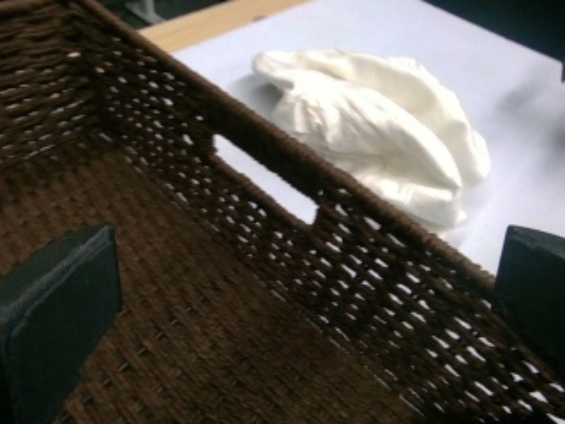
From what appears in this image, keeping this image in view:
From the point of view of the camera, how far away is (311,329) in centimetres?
24.7

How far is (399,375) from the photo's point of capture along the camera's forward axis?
0.737ft

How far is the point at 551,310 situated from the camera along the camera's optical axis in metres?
0.075

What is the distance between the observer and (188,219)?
285 mm

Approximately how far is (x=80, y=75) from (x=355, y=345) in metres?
0.279

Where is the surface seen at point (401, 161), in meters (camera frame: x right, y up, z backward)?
(0.091, 0.038, -0.295)

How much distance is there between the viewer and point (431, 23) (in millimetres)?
590

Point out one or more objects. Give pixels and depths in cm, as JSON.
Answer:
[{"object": "cloth", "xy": [375, 124], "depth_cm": 28.3}]

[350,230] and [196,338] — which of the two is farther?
[196,338]

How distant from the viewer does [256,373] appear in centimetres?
22.6

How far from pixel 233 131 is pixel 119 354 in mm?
144

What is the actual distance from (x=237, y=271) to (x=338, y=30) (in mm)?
419

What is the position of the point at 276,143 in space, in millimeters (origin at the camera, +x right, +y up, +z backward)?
(-3, 33, -188)

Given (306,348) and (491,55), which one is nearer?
(306,348)

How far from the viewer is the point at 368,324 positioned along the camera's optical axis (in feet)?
0.719

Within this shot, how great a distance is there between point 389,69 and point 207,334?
0.869 feet

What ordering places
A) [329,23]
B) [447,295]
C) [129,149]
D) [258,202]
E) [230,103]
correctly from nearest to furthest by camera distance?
[447,295], [230,103], [258,202], [129,149], [329,23]

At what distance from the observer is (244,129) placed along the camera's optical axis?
0.651 ft
